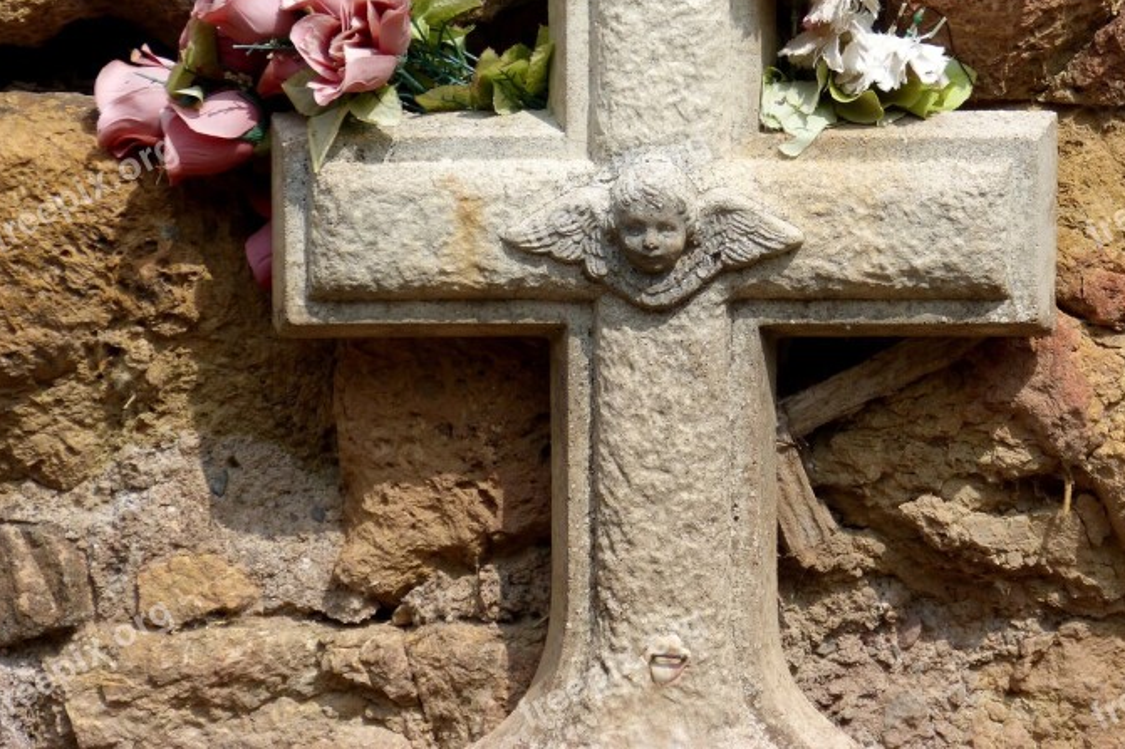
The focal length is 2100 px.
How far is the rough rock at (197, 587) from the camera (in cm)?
296.1
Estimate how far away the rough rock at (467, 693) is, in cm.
290.2
